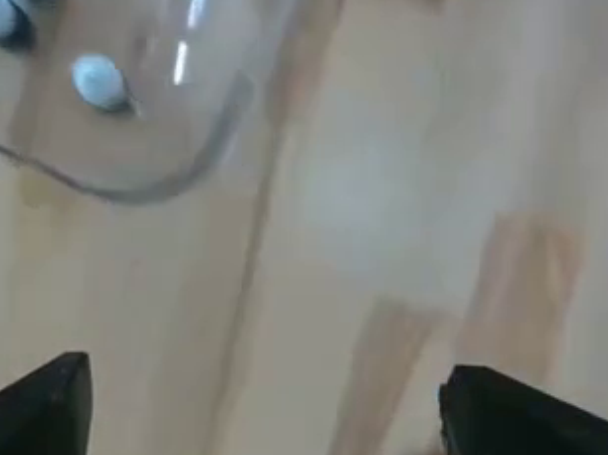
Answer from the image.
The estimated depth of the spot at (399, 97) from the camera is 30 cm.
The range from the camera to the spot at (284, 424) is 29 cm.
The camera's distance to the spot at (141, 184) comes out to 28 cm.
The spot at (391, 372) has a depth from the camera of 29 cm.
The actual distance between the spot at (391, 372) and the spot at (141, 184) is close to 14 cm.
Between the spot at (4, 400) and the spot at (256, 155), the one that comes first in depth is the spot at (4, 400).
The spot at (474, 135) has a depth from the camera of 30 cm.
